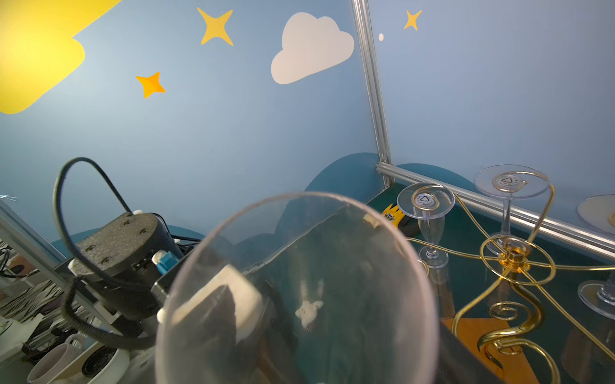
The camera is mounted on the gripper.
From where the picture was taken, the surface at (249,126) is about 65.5 cm away.
In this image, the depth of the surface at (438,132) is roughly 67.9 cm.
The distance of the surface at (362,100) from the surface at (438,132) is about 28.4 cm.
In camera coordinates, the surface at (362,100) has a depth of 82.1 cm.
